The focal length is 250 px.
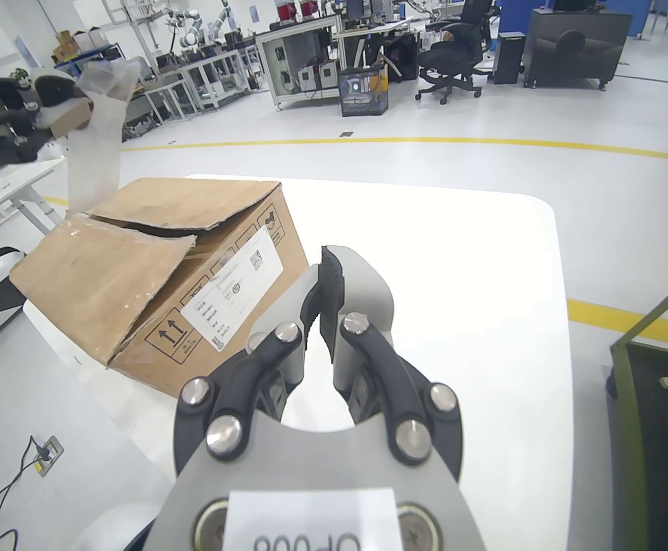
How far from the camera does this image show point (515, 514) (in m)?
0.182

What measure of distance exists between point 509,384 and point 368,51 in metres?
3.404

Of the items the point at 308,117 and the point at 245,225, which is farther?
the point at 308,117

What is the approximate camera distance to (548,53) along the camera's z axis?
2.119m

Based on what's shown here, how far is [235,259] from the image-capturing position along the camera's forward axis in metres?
0.262

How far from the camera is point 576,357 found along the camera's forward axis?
77.2 cm

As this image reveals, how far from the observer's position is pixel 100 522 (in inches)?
18.13

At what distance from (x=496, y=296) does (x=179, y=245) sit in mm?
372

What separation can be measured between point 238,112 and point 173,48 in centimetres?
184.6

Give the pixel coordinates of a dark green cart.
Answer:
(636, 396)

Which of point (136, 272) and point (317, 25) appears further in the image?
point (317, 25)

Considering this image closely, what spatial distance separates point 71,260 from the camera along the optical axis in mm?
264

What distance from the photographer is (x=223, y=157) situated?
2.570 metres

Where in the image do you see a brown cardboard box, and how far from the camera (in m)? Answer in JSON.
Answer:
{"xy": [104, 261], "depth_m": 0.243}

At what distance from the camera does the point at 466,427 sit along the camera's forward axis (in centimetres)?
23.4

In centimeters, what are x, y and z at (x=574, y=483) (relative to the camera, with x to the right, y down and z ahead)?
(66.4, 56.7, 57.0)

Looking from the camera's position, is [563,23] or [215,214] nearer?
[215,214]

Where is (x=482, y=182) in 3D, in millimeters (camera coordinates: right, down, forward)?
(976, -533, 1498)

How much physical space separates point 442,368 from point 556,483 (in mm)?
131
